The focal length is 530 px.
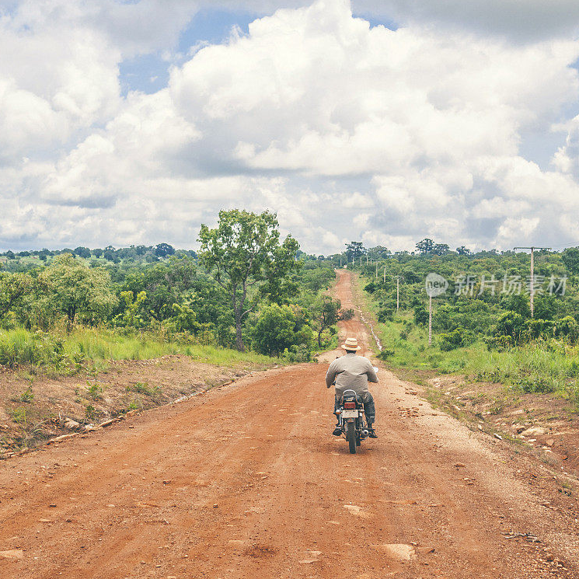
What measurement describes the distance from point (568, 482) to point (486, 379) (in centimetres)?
1186

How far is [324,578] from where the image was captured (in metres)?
4.38

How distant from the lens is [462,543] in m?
5.22

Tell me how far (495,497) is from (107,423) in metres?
7.82

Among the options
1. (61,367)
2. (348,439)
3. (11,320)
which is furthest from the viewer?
(11,320)

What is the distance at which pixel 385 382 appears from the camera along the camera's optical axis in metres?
22.5

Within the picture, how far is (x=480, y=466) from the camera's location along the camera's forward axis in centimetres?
833

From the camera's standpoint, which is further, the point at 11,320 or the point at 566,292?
the point at 566,292

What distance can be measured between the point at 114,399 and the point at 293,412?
14.4 feet

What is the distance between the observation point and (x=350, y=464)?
8.20 metres

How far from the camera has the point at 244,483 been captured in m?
6.97

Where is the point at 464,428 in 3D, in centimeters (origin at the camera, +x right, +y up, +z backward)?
(390, -310, -1195)

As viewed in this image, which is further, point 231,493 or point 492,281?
point 492,281

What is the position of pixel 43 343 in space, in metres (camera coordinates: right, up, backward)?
(-6.41, -1.42, -13.92)

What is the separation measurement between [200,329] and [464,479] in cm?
3325

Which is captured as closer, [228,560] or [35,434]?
[228,560]

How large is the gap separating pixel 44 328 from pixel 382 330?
2121 inches

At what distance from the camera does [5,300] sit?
28.5 meters

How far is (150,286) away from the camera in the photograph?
48.5m

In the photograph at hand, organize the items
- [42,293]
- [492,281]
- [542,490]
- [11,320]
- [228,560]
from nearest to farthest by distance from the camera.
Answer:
[228,560]
[542,490]
[11,320]
[42,293]
[492,281]

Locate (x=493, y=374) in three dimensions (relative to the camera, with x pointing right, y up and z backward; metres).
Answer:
(7.45, -3.09, -19.52)

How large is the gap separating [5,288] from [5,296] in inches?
16.4

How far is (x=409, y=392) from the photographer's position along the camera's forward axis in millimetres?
18869
